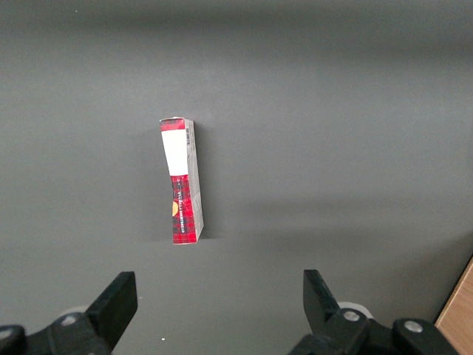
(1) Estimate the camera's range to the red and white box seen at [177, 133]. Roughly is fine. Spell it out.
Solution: seventeen inches
